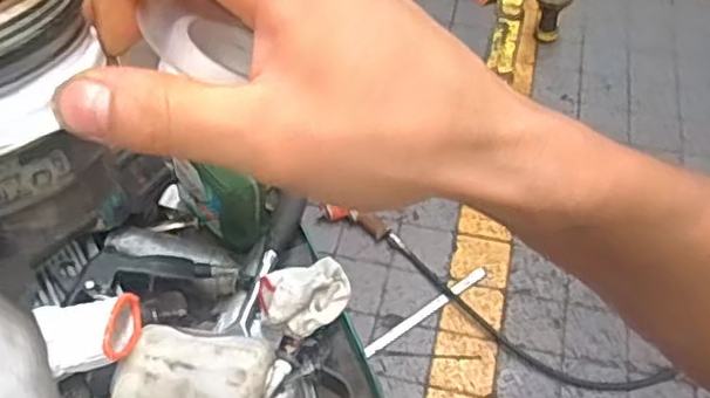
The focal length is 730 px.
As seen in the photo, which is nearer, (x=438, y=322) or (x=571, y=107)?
(x=438, y=322)

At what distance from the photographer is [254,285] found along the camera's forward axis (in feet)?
2.629

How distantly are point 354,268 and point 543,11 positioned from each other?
1.242 meters

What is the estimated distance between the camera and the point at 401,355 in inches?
68.70

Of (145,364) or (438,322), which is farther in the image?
(438,322)

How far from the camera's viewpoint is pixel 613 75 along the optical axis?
2.387 meters

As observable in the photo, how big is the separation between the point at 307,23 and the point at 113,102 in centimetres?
6.1

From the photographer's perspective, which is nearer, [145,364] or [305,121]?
[305,121]

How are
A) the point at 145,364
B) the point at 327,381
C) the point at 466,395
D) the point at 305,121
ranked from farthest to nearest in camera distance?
the point at 466,395, the point at 327,381, the point at 145,364, the point at 305,121

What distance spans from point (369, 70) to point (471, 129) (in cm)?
3.7

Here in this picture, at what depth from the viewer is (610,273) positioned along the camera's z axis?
0.944ft

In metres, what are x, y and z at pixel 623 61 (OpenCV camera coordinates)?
(0.898, -0.460, 2.427)

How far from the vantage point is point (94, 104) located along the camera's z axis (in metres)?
0.210

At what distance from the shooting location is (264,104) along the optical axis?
207 millimetres

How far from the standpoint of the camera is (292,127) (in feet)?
0.670

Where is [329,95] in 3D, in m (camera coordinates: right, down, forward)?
(-0.007, -0.029, 0.204)

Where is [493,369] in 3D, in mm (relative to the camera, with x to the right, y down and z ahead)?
(332, 407, 1735)

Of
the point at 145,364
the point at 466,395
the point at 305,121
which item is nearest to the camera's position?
the point at 305,121

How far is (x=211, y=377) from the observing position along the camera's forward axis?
0.632 m

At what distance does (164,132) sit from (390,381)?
1.574 meters

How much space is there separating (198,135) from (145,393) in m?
0.486

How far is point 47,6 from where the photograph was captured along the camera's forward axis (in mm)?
222

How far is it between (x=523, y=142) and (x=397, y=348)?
1580mm
